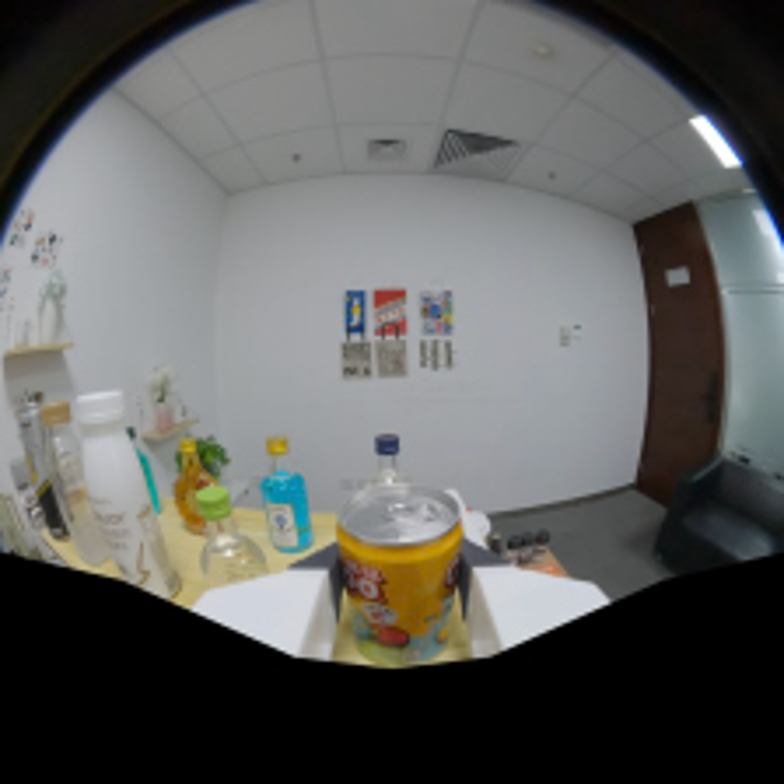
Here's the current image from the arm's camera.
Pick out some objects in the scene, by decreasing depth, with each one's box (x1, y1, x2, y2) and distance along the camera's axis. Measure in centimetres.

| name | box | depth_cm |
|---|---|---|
| colorful wall poster | [420, 290, 455, 336] | 189.8 |
| colorful wall poster | [374, 290, 406, 336] | 188.6 |
| colorful wall poster | [346, 290, 368, 336] | 187.1 |
| green potted plant | [175, 434, 231, 480] | 126.7 |
| clear bottle blue cap | [374, 434, 399, 455] | 22.6 |
| amber glass bottle | [175, 438, 217, 536] | 22.6 |
| clear glass bottle | [259, 438, 312, 553] | 21.9 |
| clear bottle green cap | [196, 486, 231, 522] | 12.1 |
| clear glass bottle | [196, 486, 270, 588] | 12.1 |

